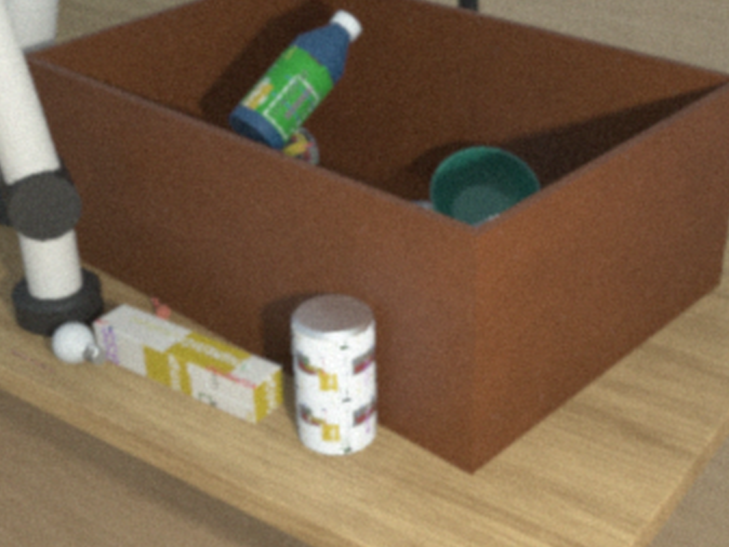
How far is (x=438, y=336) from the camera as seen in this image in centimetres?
93.7

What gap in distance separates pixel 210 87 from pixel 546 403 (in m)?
0.615

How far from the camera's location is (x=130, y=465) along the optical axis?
6.510ft

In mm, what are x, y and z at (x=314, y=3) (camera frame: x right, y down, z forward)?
(-61, -330, 1458)

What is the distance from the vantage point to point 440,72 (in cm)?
136.1

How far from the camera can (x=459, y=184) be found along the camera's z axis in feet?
4.216

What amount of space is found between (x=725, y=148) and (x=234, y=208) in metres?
0.458

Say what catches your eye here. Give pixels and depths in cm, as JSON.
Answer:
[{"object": "bulb", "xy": [76, 344], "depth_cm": 110.1}, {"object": "box", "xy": [191, 364], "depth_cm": 105.4}, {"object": "bottle", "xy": [295, 85], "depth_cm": 119.1}]

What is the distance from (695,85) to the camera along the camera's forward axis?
3.758 ft

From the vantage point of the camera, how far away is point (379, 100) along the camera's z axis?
144.6 cm

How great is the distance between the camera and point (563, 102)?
1259 millimetres

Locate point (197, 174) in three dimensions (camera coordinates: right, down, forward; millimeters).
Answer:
(-151, -90, 1078)

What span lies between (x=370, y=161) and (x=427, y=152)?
0.095m

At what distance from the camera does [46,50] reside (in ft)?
4.050
